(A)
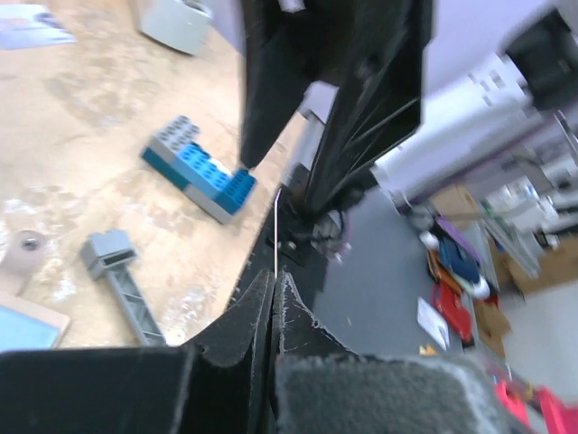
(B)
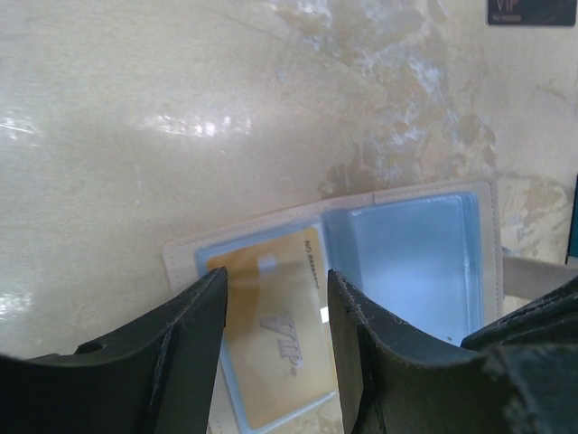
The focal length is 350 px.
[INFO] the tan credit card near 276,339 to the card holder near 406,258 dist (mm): 77
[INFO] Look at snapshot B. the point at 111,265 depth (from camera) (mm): 136
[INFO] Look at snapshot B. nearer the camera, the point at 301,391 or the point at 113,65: point at 113,65
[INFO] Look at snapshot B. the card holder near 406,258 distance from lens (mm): 178
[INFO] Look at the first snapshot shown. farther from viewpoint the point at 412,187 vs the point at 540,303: point at 540,303
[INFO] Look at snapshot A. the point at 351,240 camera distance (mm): 628
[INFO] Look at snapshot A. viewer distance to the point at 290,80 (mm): 216
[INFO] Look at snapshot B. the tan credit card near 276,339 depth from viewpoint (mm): 169
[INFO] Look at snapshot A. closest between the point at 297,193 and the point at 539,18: point at 539,18
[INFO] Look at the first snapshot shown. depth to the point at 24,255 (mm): 274
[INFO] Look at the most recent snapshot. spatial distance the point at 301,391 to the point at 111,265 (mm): 113
